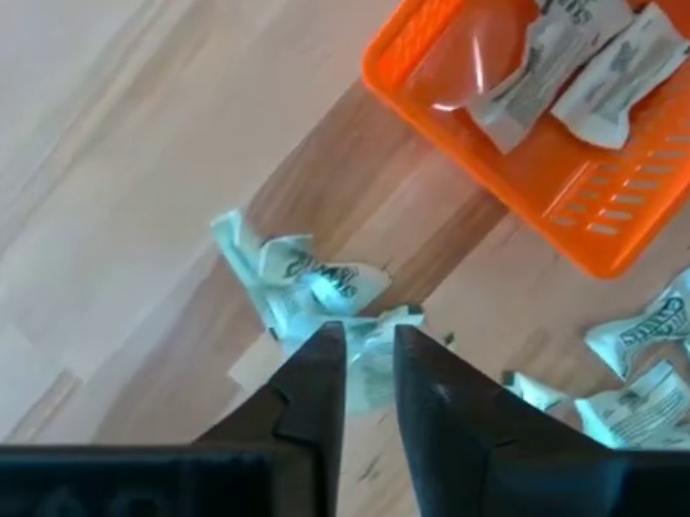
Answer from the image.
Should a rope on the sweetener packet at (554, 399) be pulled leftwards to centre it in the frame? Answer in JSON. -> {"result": "yes"}
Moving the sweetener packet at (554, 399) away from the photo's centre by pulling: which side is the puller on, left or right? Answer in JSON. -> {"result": "right"}
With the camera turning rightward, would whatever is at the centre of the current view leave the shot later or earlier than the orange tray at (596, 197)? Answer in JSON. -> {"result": "earlier"}
